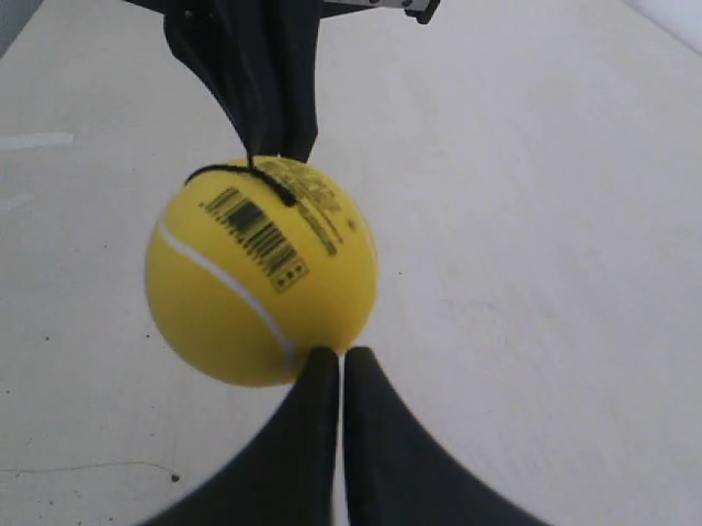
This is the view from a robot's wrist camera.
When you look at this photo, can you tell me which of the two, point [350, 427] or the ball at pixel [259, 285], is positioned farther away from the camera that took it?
the ball at pixel [259, 285]
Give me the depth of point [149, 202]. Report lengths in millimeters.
approx. 368 millimeters
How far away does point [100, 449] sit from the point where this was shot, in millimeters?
approx. 240 millimeters
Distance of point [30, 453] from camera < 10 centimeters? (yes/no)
no
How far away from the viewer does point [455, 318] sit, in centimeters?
approx. 29.5 centimeters
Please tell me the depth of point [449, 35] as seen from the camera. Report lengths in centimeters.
approx. 59.0 centimeters
